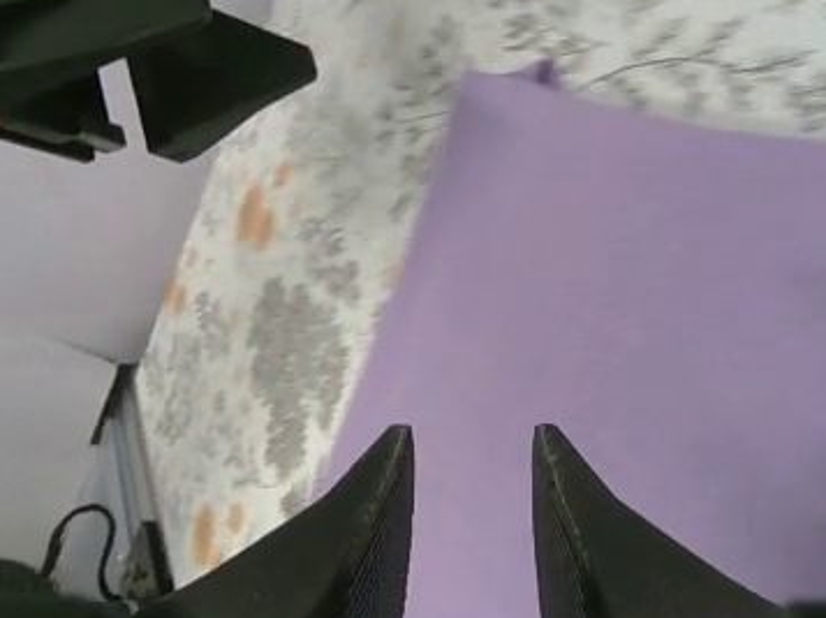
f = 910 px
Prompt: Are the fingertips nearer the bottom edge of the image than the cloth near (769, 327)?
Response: Yes.

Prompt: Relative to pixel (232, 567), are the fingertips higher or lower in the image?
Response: Higher.

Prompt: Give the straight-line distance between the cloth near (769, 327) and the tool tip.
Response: 135 mm.

